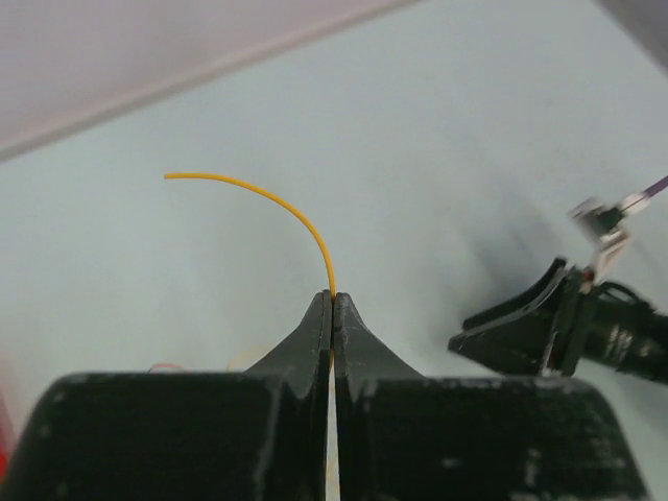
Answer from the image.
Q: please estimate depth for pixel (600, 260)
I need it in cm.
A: Pixel (600, 260) sits about 32.9cm away.
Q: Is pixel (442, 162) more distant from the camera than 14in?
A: yes
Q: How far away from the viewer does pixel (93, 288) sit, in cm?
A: 46.0cm, roughly.
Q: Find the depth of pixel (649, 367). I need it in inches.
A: Depth: 12.5in.
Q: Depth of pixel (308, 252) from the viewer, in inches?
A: Close to 18.6in.
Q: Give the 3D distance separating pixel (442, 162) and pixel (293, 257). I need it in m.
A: It comes to 0.221m.
